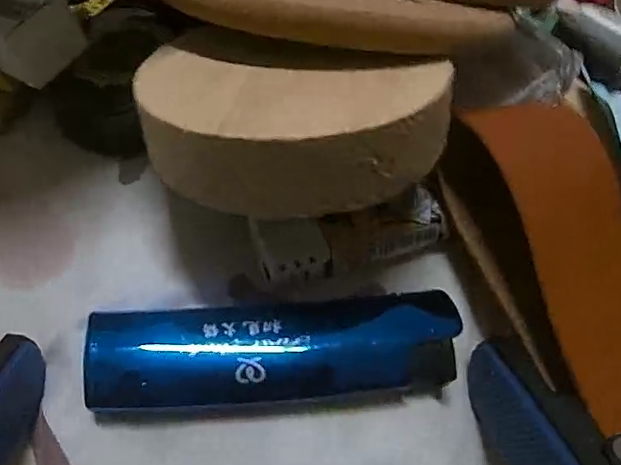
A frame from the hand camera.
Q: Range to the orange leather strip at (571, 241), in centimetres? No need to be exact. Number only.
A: 9
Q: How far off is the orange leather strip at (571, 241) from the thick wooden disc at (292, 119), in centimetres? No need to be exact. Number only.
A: 7
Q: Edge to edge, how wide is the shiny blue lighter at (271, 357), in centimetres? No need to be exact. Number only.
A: 2
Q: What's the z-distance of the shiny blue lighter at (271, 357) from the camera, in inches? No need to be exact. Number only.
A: 4
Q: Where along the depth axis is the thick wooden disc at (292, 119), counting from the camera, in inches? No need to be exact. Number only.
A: 3
